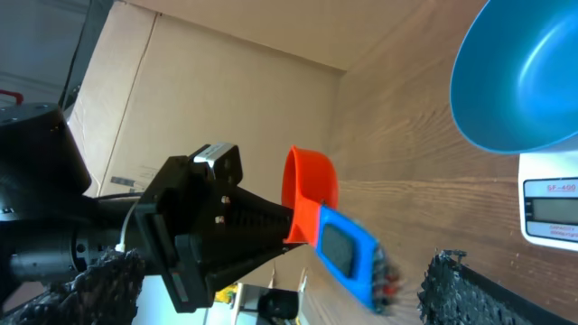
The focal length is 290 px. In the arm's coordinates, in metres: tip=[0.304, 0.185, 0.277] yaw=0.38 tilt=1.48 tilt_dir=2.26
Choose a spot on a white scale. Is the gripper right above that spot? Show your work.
White scale: at (548, 168)
Spot straight below the gripper: (375, 282)
Offset right in the image: about -0.024 m (as if seen from straight overhead; perspective puts the point's pixel right of the landing spot)
Offset up in the image: about 0.154 m
Image right, in the arm's axes = (cos(yaw), sin(yaw)) = (cos(0.38), sin(0.38)) = (0.929, 0.371)
Image up, in the arm's axes = (-sin(yaw), cos(yaw)) = (-0.371, 0.929)
Move = offset right * image right + offset up * image up = -0.024 * (0.929, 0.371) + 0.154 * (-0.371, 0.929) = (-0.079, 0.134) m
New position = tip + move = (0.304, 0.185) + (-0.079, 0.134) = (0.225, 0.319) m
Distance to move = sqrt((-0.079)^2 + 0.134^2) = 0.156 m
Lined up (within 0.02 m)? 0.156 >= 0.02, so no
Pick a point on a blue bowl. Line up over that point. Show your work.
Blue bowl: at (515, 77)
Spot straight below the gripper: (375, 282)
Offset right in the image: about 0.023 m
Offset up in the image: about 0.235 m
Image right, in the arm's axes = (cos(yaw), sin(yaw)) = (cos(0.38), sin(0.38)) = (0.929, 0.371)
Image up, in the arm's axes = (-sin(yaw), cos(yaw)) = (-0.371, 0.929)
Move = offset right * image right + offset up * image up = 0.023 * (0.929, 0.371) + 0.235 * (-0.371, 0.929) = (-0.066, 0.227) m
New position = tip + move = (0.304, 0.185) + (-0.066, 0.227) = (0.238, 0.412) m
Distance to move = sqrt((-0.066)^2 + 0.227^2) = 0.236 m
Lined up to begin with (within 0.02 m)? 0.236 >= 0.02, so no
